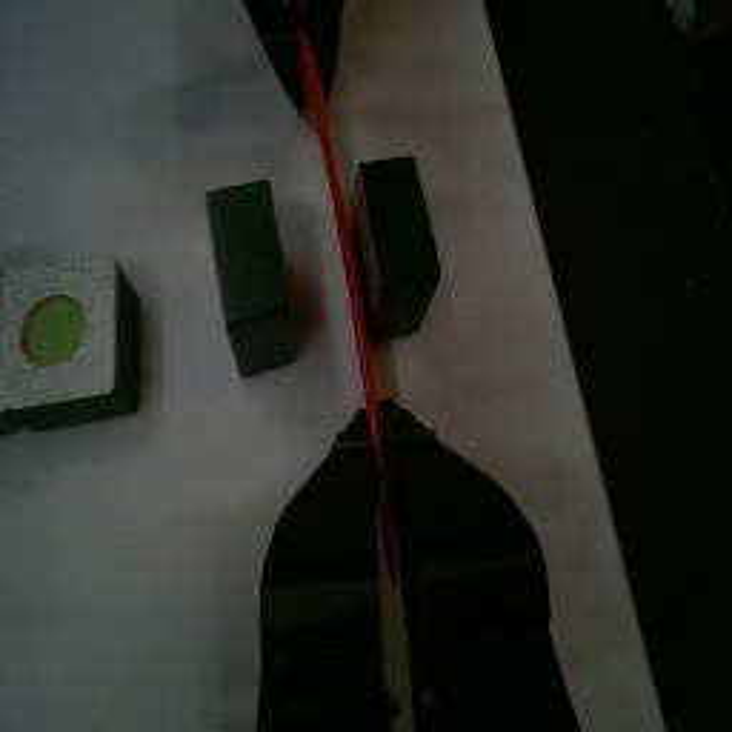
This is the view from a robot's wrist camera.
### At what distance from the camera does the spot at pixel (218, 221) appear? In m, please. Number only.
0.123

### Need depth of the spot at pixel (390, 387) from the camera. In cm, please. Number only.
15.6

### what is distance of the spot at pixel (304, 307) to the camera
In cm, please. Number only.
16.0

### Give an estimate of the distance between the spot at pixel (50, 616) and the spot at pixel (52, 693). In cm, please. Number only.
1.6

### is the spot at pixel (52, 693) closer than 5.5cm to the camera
nope

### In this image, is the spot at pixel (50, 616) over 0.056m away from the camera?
yep

